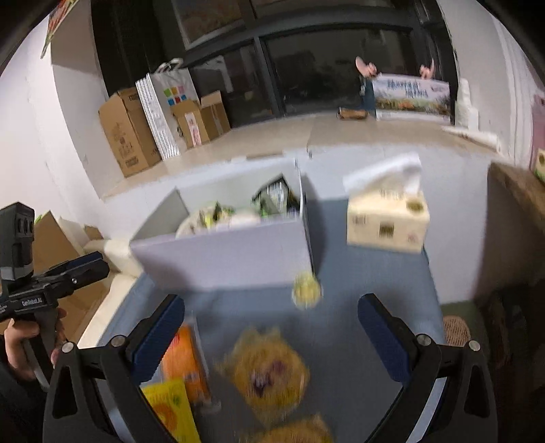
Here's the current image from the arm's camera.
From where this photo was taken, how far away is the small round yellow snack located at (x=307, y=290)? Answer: Around 27.3 cm.
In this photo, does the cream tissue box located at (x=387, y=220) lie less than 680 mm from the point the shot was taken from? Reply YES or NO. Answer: YES
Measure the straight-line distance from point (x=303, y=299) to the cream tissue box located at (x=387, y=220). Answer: 16.8 cm
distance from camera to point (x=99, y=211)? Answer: 78.2 cm or so.
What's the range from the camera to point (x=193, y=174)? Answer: About 51.4 cm.
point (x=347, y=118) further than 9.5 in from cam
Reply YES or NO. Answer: YES
